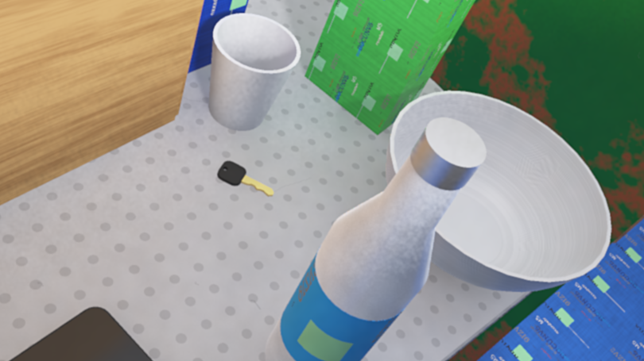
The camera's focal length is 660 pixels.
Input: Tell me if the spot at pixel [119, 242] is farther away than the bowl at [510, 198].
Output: No
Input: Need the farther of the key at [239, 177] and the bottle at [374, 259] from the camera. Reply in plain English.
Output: Out of the key at [239, 177] and the bottle at [374, 259], the one further from the camera is the key.
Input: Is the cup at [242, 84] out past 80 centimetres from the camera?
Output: No
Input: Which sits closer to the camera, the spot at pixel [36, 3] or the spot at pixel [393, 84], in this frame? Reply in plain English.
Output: Looking at the spot at pixel [36, 3] and the spot at pixel [393, 84], what sits nearer the lens is the spot at pixel [36, 3].
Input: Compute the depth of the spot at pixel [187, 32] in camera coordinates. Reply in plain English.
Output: The spot at pixel [187, 32] appears at a camera distance of 49.2 centimetres.
